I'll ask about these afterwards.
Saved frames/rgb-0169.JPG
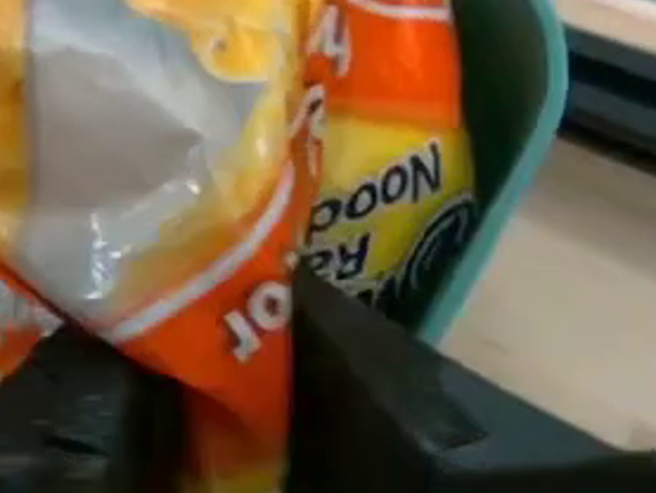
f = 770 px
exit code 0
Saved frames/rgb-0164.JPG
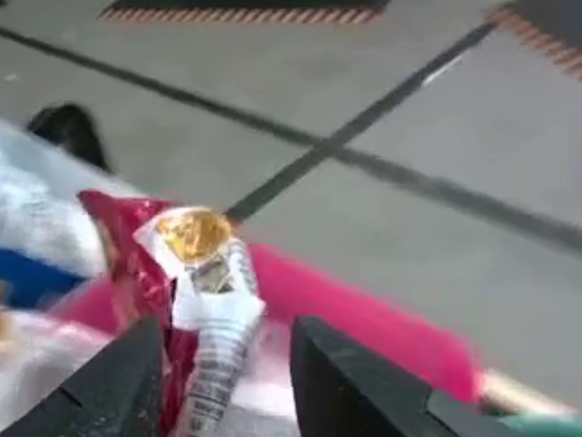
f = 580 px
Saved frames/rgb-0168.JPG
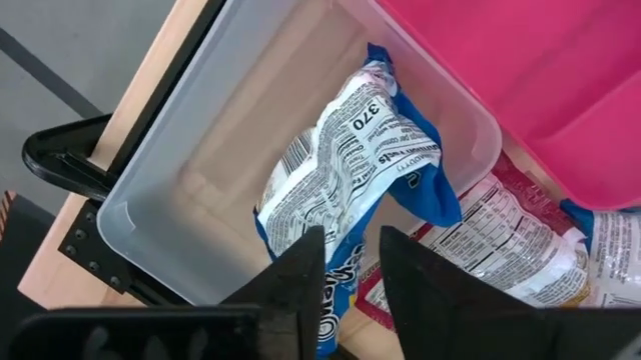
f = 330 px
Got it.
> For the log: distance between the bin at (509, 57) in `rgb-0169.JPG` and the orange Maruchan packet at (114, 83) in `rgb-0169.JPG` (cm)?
8.7
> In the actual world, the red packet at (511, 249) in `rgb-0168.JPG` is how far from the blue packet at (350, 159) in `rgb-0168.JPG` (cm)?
11.1
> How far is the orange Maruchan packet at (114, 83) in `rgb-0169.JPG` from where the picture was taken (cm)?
7.4
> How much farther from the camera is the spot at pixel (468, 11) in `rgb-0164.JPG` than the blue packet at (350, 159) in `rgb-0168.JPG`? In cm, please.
244.6
